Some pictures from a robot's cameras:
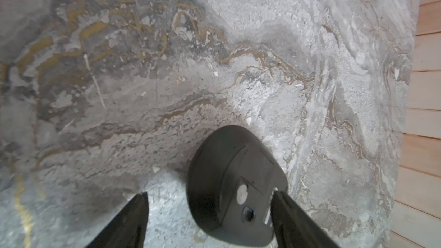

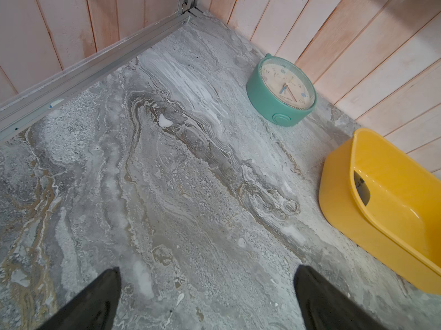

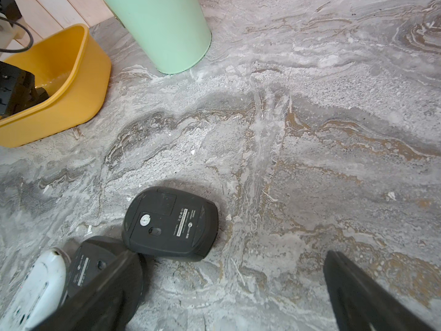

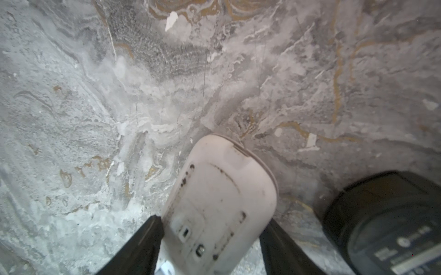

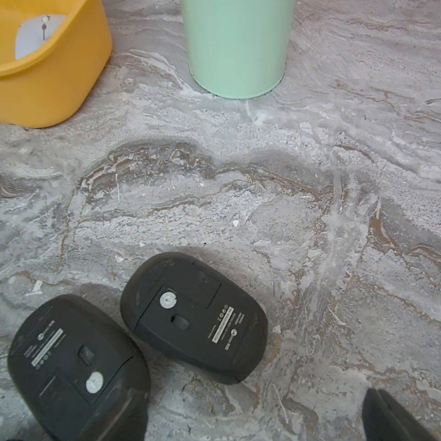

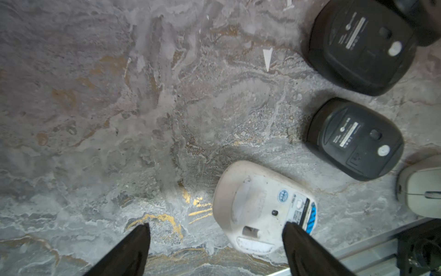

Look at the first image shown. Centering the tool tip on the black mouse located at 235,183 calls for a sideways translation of 1.4 cm right.
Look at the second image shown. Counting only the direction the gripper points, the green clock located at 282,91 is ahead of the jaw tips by 27.6 cm.
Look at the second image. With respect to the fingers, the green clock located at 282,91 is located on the right.
